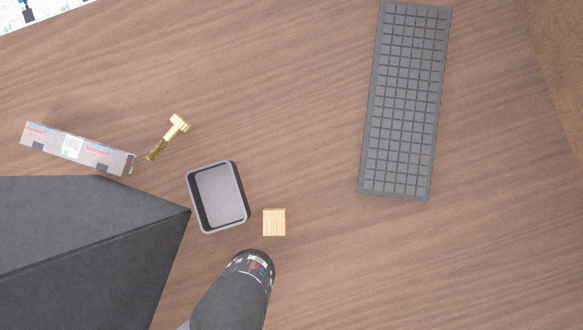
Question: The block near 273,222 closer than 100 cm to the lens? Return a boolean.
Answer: true

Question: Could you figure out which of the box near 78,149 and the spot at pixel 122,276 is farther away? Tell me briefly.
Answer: Probably the box near 78,149.

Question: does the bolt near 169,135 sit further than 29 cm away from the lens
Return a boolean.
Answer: true

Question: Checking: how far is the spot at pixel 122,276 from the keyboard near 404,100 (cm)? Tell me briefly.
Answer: About 52.9 cm apart.

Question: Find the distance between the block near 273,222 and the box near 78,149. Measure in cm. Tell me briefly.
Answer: roughly 37.3 cm

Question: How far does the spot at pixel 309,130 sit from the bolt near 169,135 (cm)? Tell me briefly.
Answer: Around 25.5 cm.

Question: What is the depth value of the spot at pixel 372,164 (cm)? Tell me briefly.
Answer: 64.7 cm from the camera.

